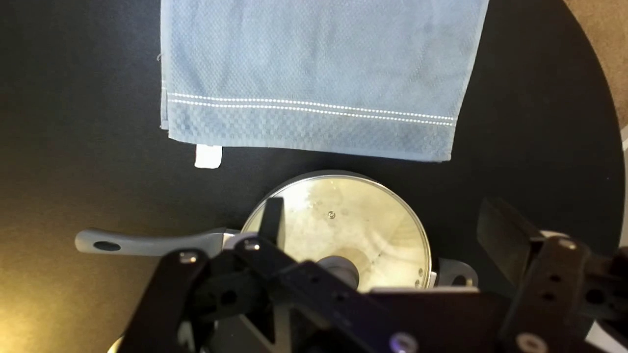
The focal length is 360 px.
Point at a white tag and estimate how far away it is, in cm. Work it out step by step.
Position in the image: (208, 156)
Edges: (195, 155), (221, 158)
Apparent span = sqrt((221 - 195)^2 + (158 - 155)^2) = 26 px
True span: about 3.8 cm
Depth = focal length * true span / apparent span = 360 * 3.8 / 26 = 52.6 cm
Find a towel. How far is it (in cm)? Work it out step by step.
Position in the image: (314, 69)
Edges: (161, 81), (468, 81)
Apparent span = 468 - 161 = 307 px
True span: about 43.4 cm
Depth = focal length * true span / apparent span = 360 * 43.4 / 307 = 50.9 cm
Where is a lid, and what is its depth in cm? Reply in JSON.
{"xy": [373, 236], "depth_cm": 48.7}
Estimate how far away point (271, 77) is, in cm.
49.9
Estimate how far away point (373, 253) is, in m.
0.496
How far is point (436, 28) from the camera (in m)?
0.501
